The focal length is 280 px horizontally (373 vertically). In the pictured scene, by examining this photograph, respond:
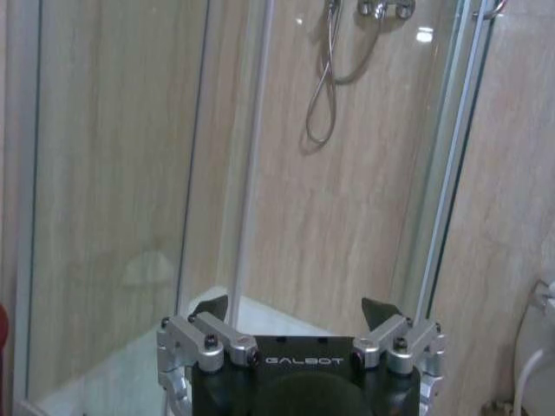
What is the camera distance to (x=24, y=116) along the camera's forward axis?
534mm

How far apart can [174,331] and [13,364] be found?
72.7 centimetres

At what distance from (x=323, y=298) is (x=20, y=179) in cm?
102.6

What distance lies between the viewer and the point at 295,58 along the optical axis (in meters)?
1.227

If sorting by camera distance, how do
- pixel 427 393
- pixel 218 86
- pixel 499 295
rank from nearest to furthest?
pixel 427 393, pixel 218 86, pixel 499 295

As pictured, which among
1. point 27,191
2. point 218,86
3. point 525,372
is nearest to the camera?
point 218,86

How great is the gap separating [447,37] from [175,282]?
3.713 ft

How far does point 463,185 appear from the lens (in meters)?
1.042

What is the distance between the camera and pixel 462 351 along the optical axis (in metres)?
1.080

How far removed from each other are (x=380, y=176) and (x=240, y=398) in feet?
3.669

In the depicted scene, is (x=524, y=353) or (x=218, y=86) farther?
(x=524, y=353)

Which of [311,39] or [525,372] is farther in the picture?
[311,39]

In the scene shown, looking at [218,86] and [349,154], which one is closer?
[218,86]

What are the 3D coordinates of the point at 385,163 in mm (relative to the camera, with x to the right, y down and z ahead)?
(417, -142, 1136)

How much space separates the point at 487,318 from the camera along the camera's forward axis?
3.446 ft

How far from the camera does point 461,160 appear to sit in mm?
721

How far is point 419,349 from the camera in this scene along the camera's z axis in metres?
0.133

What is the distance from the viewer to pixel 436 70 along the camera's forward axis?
1077 millimetres

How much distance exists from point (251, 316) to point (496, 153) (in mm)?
1091

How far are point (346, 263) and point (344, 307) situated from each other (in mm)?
143

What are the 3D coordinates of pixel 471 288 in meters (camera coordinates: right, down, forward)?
(0.719, 0.223, 1.064)

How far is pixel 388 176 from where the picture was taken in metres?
1.135

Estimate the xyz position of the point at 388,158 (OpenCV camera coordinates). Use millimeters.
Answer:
(427, -158, 1134)
